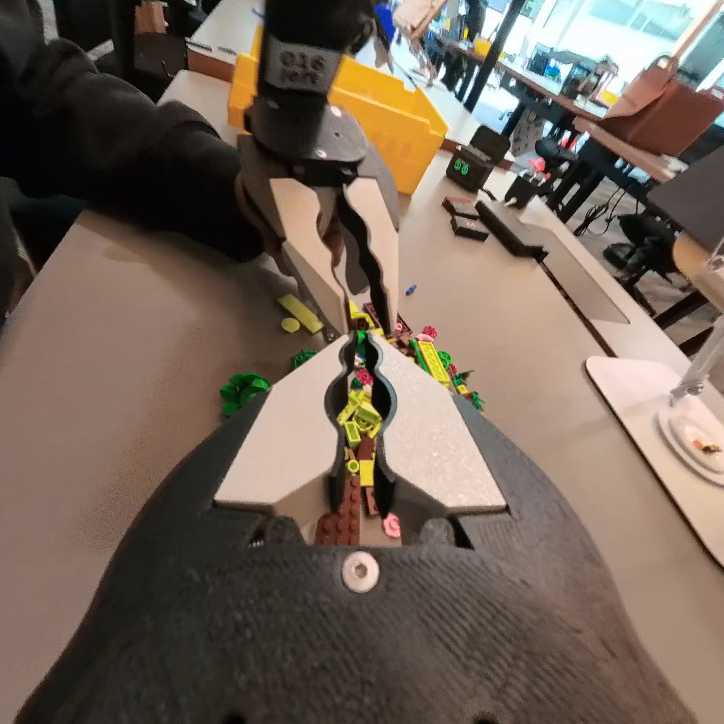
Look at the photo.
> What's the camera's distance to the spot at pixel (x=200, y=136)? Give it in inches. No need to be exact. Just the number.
10
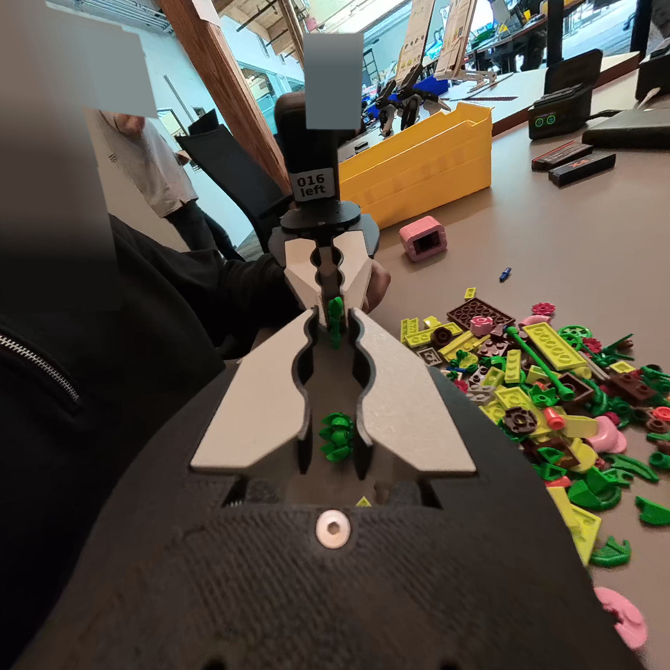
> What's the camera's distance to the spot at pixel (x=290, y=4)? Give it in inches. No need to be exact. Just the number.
168
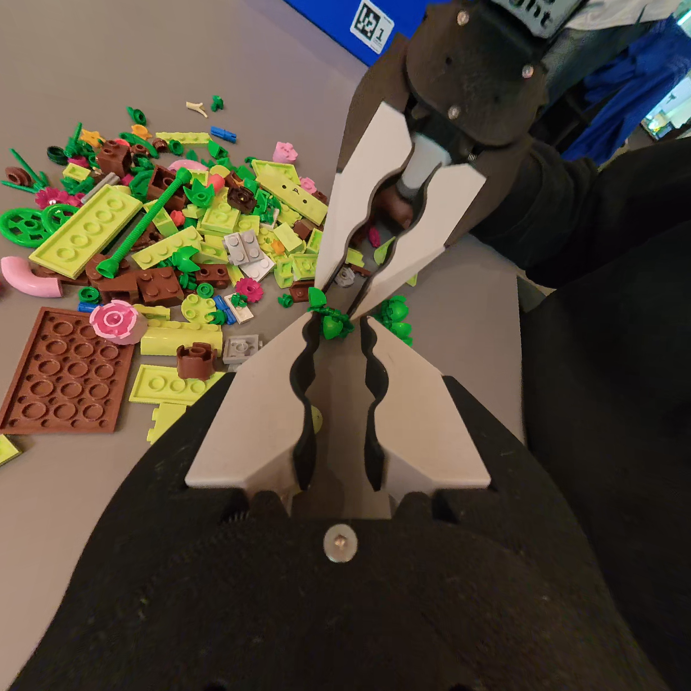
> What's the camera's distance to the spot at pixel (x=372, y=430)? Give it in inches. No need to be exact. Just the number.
3
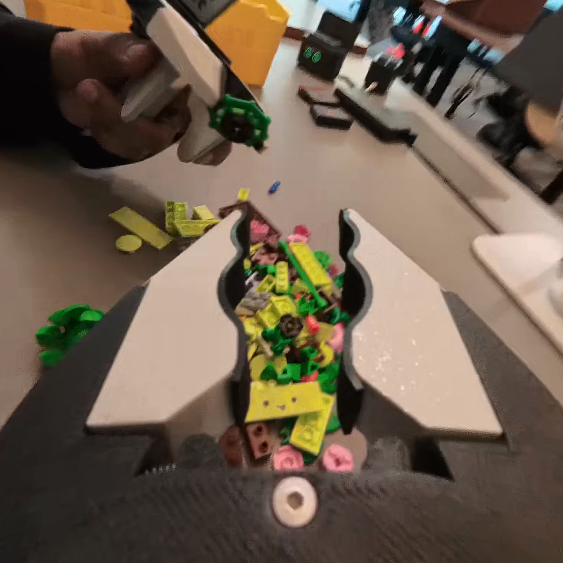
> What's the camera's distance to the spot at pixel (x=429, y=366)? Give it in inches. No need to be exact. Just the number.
3
